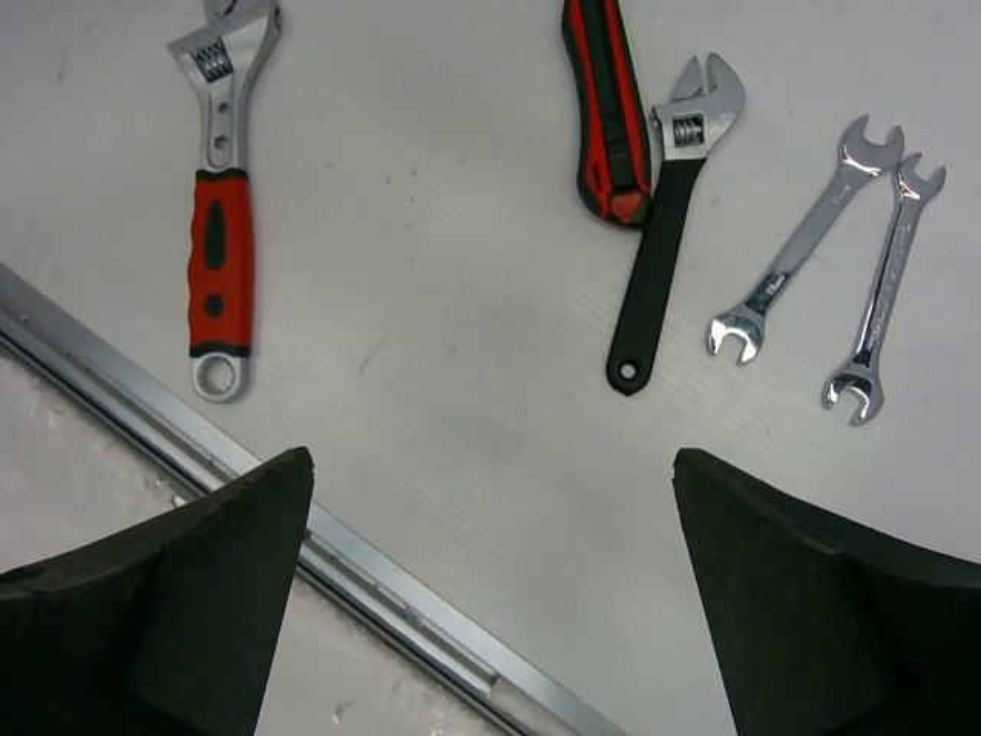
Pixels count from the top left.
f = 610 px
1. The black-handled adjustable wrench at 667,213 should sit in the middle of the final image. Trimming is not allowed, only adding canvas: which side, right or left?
right
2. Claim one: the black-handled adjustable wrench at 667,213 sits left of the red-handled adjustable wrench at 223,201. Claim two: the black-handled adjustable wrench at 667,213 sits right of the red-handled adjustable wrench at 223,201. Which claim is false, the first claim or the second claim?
the first claim
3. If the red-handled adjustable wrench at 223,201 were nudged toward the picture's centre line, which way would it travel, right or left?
right
